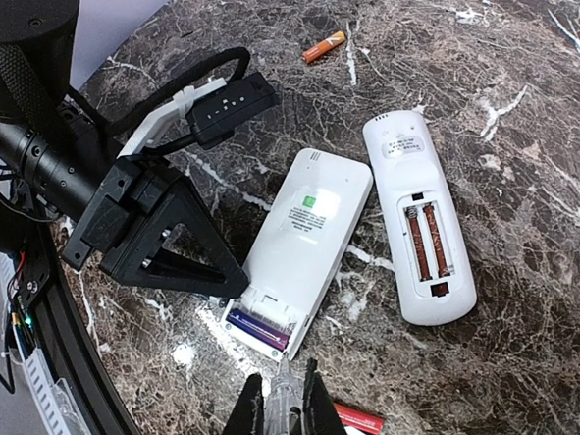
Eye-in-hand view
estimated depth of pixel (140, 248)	16.9 centimetres.
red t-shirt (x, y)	Can't see any red t-shirt.
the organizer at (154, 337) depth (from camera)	Not in the image.
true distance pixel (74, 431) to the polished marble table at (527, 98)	48.5 centimetres.
